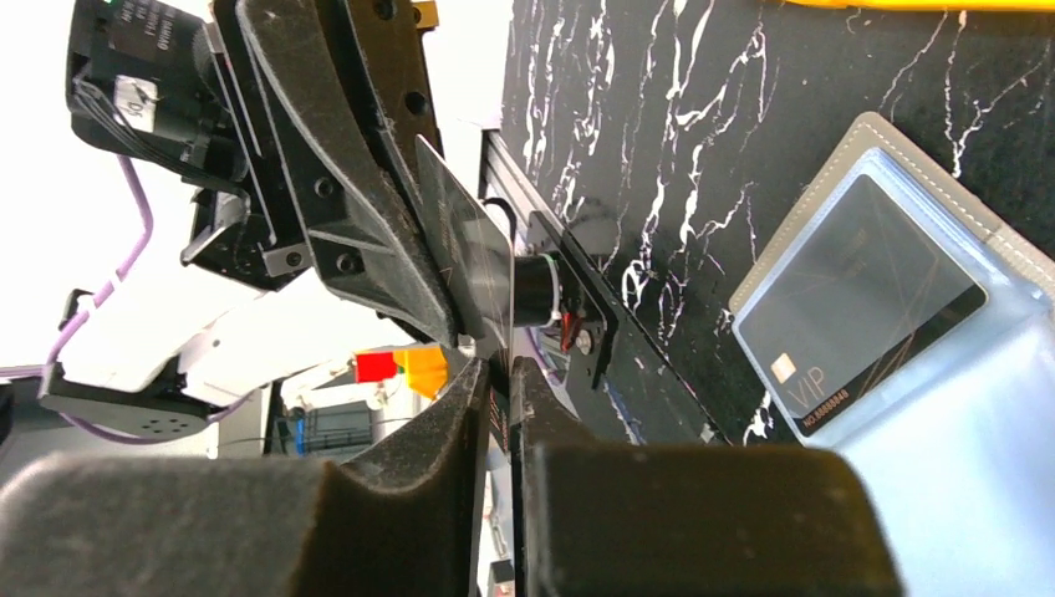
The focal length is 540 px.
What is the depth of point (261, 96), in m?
0.18
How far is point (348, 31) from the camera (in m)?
0.17
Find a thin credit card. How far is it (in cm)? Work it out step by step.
Location: (873, 286)
Opposite edges: (791, 260), (898, 368)
Size in the image = √((898 − 791)² + (368 − 260)²) = 152 px
True size ≈ 5.2 cm
Depth = focal length × true size / size in the image = 540 × 5.2 / 152 = 18.5 cm
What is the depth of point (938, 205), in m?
0.15
